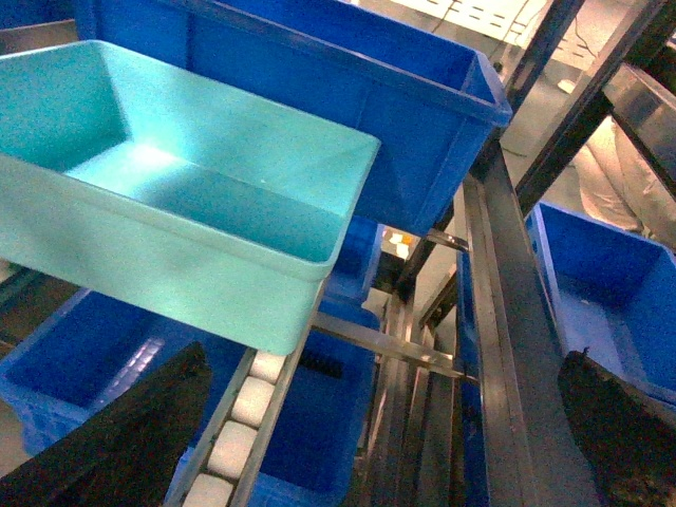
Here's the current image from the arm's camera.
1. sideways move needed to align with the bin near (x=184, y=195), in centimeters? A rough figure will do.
19 cm left
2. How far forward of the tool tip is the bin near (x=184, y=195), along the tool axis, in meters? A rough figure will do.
0.35 m
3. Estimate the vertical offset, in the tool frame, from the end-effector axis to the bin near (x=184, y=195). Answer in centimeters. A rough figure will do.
9 cm down
